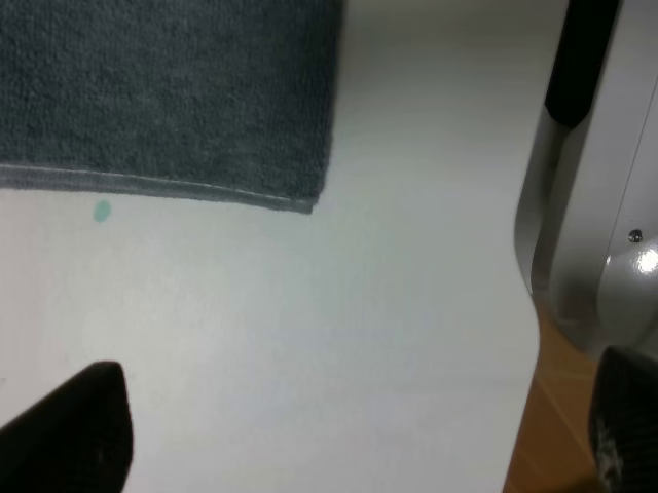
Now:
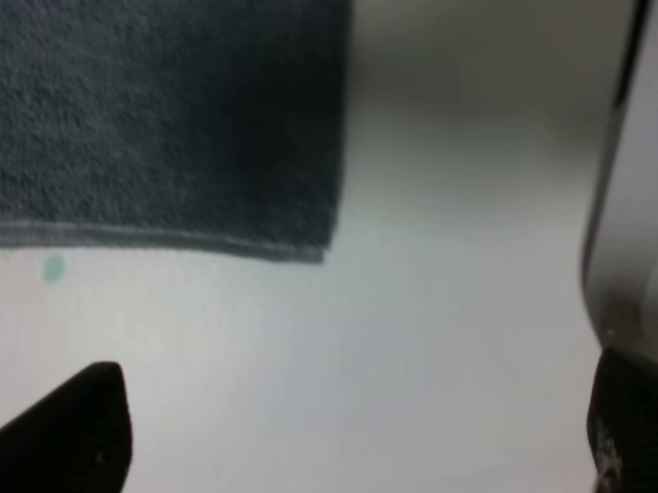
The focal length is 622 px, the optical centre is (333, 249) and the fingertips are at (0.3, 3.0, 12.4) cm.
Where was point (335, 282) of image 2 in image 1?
[324, 232]
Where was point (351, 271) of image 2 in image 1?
[337, 223]
